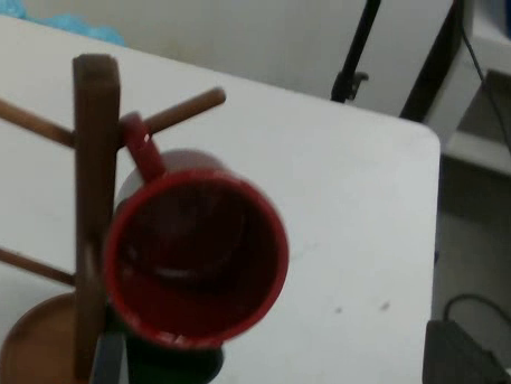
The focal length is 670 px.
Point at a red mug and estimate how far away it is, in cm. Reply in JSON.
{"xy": [196, 258], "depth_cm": 44.6}
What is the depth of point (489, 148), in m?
1.35
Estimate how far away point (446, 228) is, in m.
1.44
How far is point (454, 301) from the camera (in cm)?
132.7
